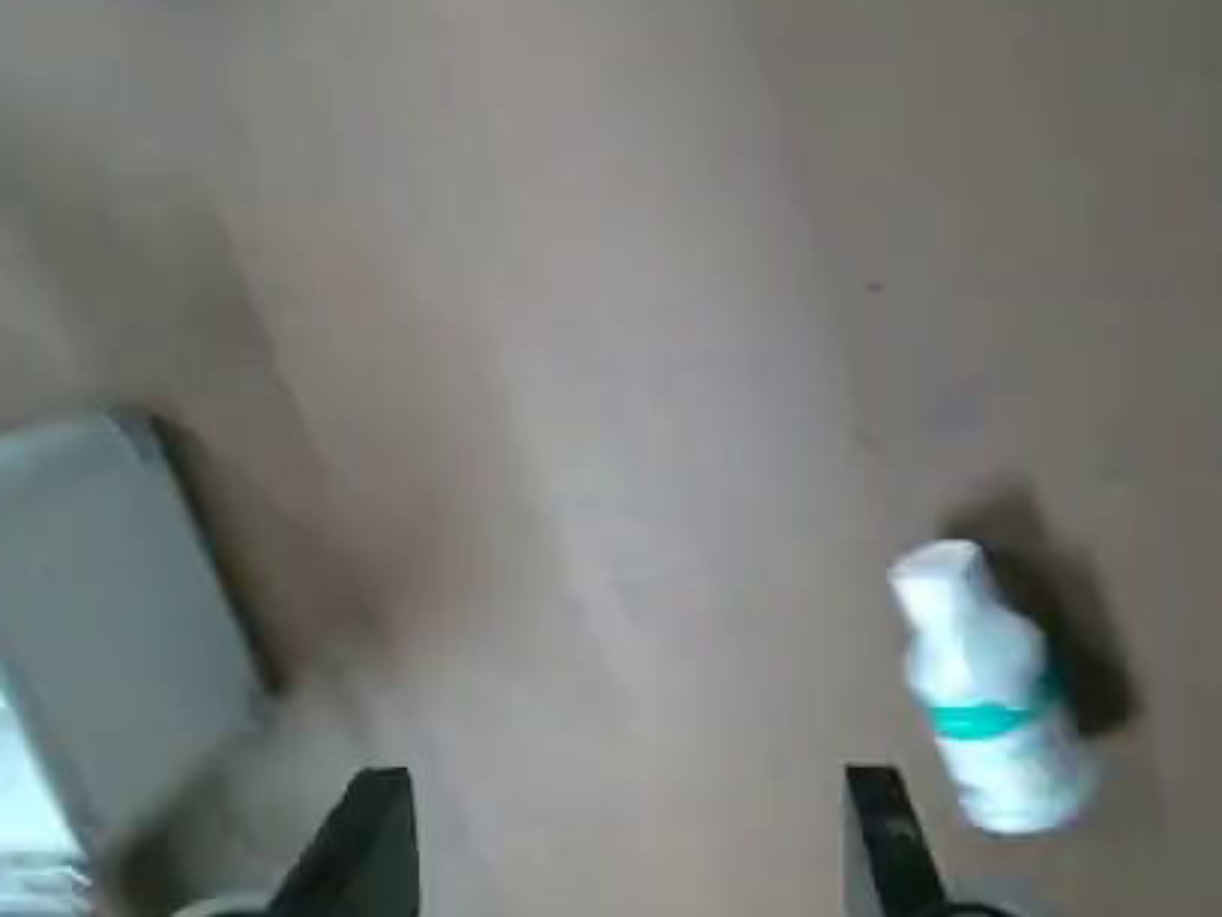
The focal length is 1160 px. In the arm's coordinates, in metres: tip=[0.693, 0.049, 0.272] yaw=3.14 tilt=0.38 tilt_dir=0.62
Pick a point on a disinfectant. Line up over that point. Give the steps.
Disinfectant: at (983, 681)
Spot straight below the gripper: (917, 314)
Offset right in the image ~ 0.034 m
Offset up in the image ~ -0.117 m
Image right, in the arm's axes = (cos(yaw), sin(yaw)) = (cos(3.14), sin(3.14)) = (-1.000, 0.002)
Image up, in the arm's axes = (-sin(yaw), cos(yaw)) = (-0.002, -1.000)
Move = offset right * image right + offset up * image up = 0.034 * (-1.000, 0.002) + (-0.117) * (-0.002, -1.000) = (-0.034, 0.117) m
New position = tip + move = (0.693, 0.049) + (-0.034, 0.117) = (0.659, 0.166) m
Length of the move = sqrt((-0.034)**2 + 0.117**2) = 0.122 m
Lined up before moving (within 0.02 m)? 0.122 >= 0.02, so no
